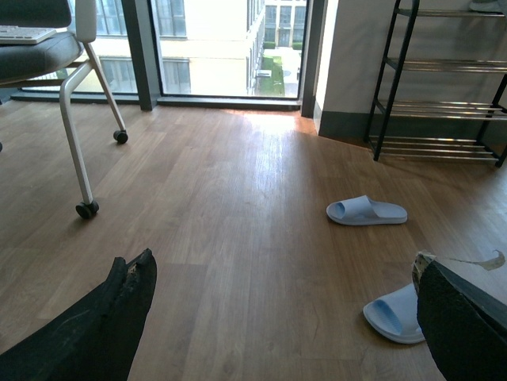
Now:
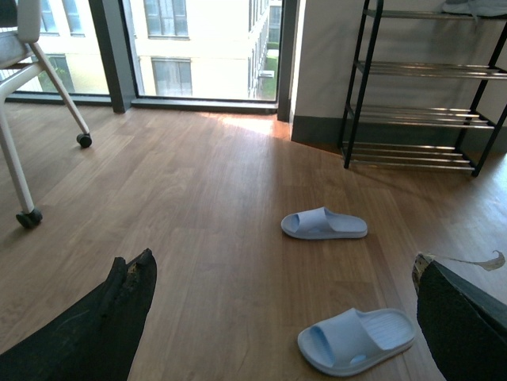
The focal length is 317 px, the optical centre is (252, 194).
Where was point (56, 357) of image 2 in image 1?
on the gripper
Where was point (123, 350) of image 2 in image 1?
on the gripper
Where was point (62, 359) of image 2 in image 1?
on the gripper
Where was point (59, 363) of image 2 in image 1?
on the gripper
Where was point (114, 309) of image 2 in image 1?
on the gripper
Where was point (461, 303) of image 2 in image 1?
on the gripper
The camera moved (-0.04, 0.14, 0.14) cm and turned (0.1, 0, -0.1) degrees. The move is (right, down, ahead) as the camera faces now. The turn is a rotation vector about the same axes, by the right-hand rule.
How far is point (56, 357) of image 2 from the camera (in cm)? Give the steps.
In image 1: it moves with the camera, so can't triangulate
Estimated depth ≈ 5.8 cm
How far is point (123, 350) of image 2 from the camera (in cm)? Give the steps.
In image 1: it moves with the camera, so can't triangulate
Estimated depth ≈ 8.0 cm
